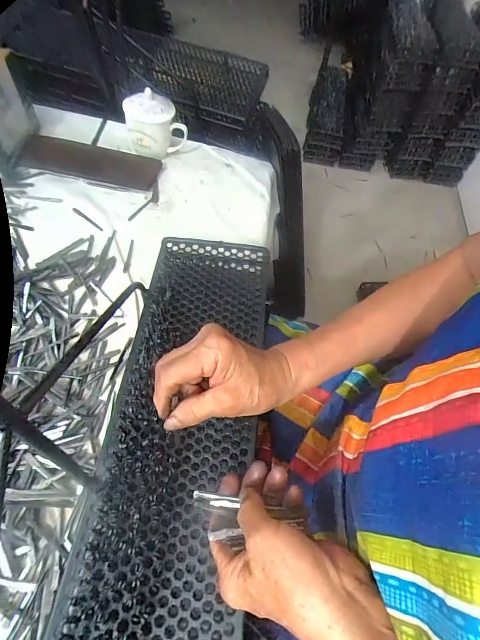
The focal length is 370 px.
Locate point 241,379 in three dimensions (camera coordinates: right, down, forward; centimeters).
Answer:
(0.1, 4.6, 28.4)

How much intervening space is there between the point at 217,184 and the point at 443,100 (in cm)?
133.3

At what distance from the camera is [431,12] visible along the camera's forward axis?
56.76 inches

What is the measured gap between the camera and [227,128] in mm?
768

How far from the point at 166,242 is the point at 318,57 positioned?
95.24 inches

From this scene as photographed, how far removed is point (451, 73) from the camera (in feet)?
4.608

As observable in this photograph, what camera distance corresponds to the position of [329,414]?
1.376ft

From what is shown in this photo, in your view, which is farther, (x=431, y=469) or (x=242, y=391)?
(x=242, y=391)

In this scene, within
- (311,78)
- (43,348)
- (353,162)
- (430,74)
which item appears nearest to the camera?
(43,348)

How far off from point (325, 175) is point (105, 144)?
121.7 cm

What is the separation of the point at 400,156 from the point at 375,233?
19.11 inches

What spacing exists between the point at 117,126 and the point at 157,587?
2.446 ft

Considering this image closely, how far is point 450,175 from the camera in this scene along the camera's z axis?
173.2cm

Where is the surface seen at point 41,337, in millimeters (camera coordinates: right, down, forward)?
(-249, 22, 457)

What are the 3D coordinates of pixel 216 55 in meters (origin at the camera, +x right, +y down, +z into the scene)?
(-0.051, -0.572, 0.790)

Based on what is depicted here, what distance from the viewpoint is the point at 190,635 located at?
273 mm

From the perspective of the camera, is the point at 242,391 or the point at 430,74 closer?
the point at 242,391

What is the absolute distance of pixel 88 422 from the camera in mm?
413

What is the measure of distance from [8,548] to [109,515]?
0.114 metres

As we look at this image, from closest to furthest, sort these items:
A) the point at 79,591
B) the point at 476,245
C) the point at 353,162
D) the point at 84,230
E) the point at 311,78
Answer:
1. the point at 79,591
2. the point at 476,245
3. the point at 84,230
4. the point at 353,162
5. the point at 311,78

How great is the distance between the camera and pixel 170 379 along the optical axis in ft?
0.911

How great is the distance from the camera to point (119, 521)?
1.020 ft

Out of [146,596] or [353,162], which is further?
[353,162]
